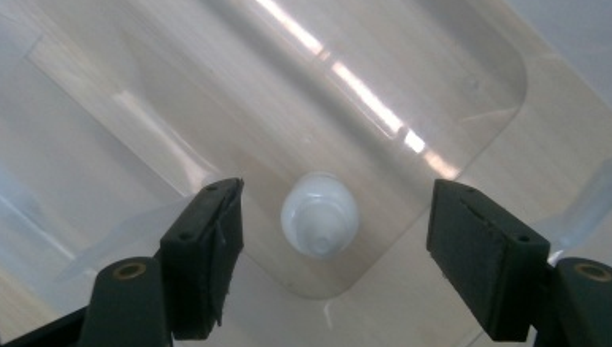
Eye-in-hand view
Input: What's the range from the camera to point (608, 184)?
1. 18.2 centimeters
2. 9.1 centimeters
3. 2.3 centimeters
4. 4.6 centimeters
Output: 1. 18.2 centimeters
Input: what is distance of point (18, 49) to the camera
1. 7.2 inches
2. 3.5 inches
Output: 1. 7.2 inches
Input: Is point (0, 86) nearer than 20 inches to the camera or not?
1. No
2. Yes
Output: 2. Yes
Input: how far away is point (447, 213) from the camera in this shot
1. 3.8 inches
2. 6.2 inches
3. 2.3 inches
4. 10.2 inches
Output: 1. 3.8 inches
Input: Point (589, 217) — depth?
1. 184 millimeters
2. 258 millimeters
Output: 1. 184 millimeters
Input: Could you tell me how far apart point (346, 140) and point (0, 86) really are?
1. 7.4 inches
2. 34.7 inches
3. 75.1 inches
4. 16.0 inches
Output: 1. 7.4 inches
